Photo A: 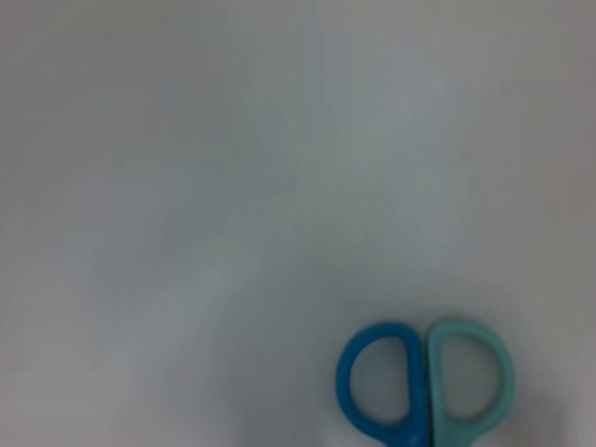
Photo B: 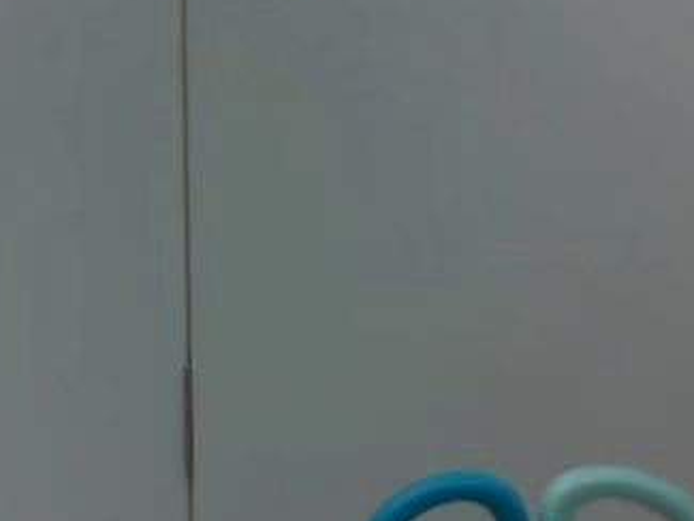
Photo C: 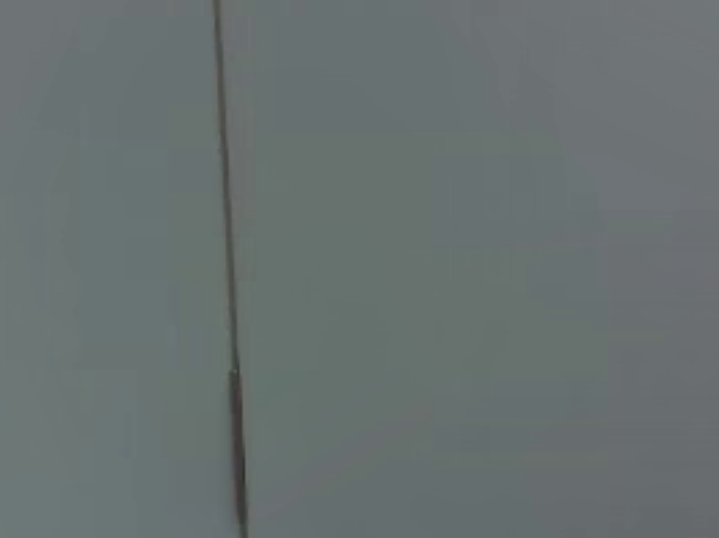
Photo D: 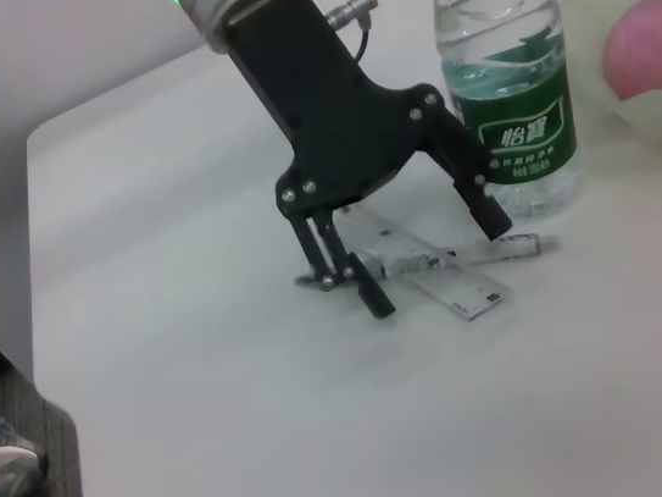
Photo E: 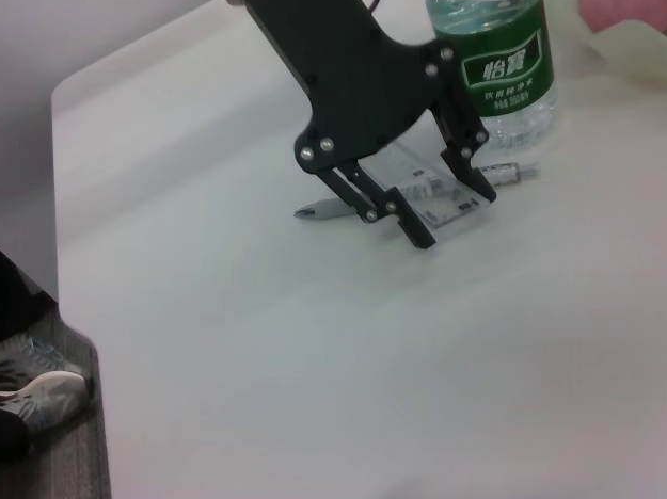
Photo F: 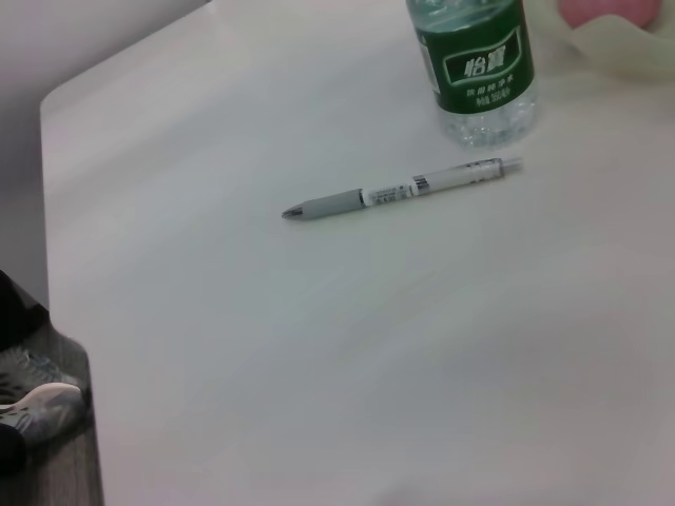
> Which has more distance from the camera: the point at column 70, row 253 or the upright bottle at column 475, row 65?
The point at column 70, row 253
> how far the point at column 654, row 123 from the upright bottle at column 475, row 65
About 10.5 centimeters
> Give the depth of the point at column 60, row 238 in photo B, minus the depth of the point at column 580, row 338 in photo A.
36.8 centimeters
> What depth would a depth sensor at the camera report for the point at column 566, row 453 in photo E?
About 25.5 centimeters
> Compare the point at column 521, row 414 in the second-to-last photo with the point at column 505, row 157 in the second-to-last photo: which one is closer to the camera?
The point at column 521, row 414 in the second-to-last photo
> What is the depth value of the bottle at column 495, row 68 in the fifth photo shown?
About 34.8 centimeters
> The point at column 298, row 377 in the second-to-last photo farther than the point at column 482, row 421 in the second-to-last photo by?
About 5.2 centimeters
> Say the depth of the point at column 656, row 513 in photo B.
About 39.6 centimeters
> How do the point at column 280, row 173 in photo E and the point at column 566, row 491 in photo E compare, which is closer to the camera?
The point at column 566, row 491 in photo E
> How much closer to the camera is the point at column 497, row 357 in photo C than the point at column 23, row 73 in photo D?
31.7 centimeters
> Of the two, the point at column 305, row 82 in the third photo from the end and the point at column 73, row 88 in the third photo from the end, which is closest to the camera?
The point at column 305, row 82 in the third photo from the end
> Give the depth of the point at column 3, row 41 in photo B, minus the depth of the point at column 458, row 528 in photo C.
13.6 centimeters
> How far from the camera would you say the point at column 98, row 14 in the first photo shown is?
About 20.9 centimeters
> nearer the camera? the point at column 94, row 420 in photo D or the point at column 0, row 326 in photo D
The point at column 94, row 420 in photo D
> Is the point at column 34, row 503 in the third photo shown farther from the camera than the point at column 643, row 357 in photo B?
Yep
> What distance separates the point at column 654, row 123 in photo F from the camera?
About 35.7 centimeters
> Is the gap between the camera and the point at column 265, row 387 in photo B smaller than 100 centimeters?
Yep
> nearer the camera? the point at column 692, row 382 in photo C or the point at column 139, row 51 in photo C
The point at column 692, row 382 in photo C
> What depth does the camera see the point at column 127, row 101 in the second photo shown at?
About 53.2 centimeters
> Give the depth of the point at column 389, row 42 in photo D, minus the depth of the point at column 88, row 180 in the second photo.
9.7 centimeters
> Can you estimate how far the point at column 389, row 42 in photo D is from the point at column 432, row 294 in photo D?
About 32.4 centimeters
